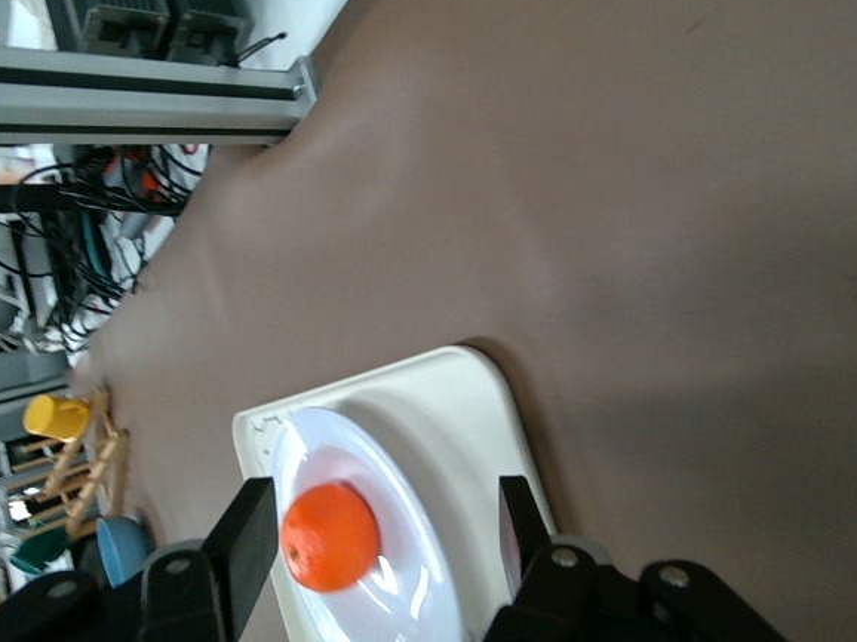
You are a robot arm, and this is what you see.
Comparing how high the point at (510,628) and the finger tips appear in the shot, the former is lower.
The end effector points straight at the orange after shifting 5.4 cm to the left and 14.9 cm down.
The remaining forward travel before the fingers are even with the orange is 22.5 cm.
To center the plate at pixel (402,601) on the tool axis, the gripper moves 0.4 cm to the left and 20.4 cm down.
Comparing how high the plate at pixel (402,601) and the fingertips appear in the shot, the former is lower.
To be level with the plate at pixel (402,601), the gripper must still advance 24.2 cm.
